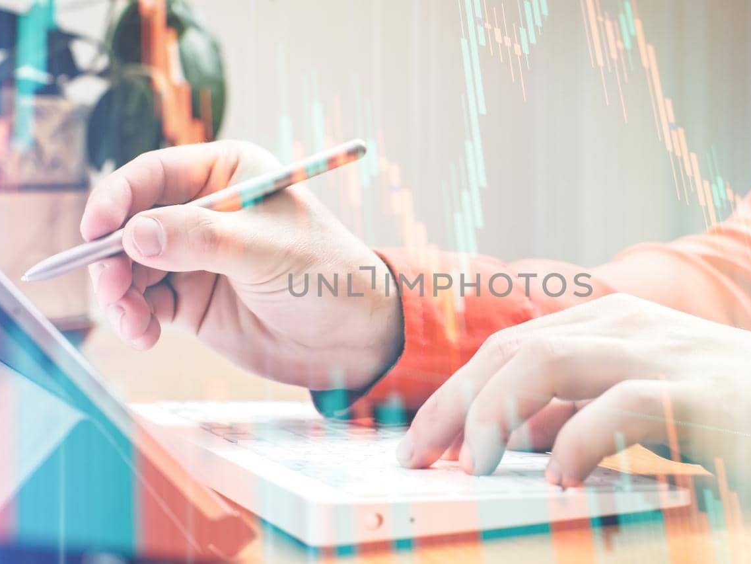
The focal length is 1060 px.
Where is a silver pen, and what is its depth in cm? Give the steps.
Pixel: (212, 202)
Endpoints: (22, 278), (364, 145)
Size in the image = √((364 − 22)² + (278 − 145)²) = 367 px
True size ≈ 13.8 cm
Depth = focal length × true size ÷ size in the image = 1060 × 13.8 ÷ 367 = 39.9 cm
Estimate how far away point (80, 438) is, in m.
0.27
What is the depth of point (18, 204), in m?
0.50
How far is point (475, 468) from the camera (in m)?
0.31
